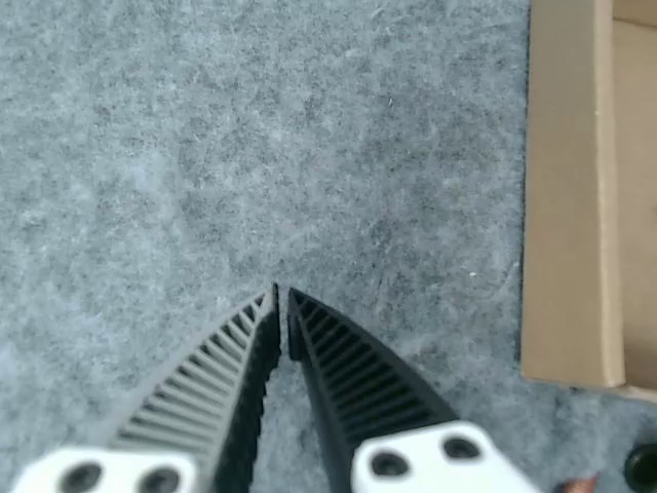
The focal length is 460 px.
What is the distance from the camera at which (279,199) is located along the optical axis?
0.163 m

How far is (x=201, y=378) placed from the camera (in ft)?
0.300

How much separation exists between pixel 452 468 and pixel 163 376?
56mm

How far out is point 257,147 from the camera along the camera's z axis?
166 mm

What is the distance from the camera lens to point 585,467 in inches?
6.17

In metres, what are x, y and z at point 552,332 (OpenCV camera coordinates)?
(0.069, 0.026, 0.142)

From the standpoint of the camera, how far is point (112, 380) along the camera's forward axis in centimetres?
14.4

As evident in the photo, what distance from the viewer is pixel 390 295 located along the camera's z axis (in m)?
0.161

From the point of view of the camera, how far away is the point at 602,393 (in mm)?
163

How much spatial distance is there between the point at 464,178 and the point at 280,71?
7.9cm

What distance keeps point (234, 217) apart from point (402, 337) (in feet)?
0.233

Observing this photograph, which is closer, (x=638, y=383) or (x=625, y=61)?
(x=638, y=383)

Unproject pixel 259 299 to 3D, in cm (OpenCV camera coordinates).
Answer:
(-1.8, 1.4, 12.1)

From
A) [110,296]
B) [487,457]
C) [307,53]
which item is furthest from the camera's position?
[307,53]

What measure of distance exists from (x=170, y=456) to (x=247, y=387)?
24 millimetres

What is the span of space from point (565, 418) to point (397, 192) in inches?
3.82

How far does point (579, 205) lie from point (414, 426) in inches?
3.70

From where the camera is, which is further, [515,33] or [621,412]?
[515,33]

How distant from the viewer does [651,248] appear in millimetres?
175

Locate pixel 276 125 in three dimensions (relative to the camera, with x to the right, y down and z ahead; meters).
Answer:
(-0.018, -0.044, 0.168)

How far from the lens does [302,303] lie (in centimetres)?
12.2

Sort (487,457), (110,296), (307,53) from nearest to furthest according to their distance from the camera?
(487,457) → (110,296) → (307,53)
